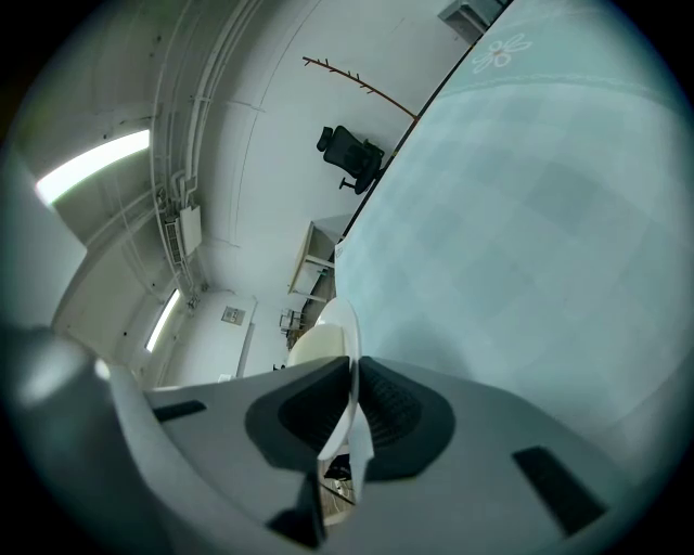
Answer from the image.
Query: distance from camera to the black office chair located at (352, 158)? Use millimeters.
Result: 1891 millimeters
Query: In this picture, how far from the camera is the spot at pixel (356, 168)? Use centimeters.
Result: 196.5 centimeters
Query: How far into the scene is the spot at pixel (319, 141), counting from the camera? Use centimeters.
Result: 184.2 centimeters
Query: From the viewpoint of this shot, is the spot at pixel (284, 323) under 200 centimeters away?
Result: no
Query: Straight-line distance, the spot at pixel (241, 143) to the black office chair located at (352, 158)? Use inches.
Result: 69.5 inches
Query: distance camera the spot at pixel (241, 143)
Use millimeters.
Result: 1793 millimeters
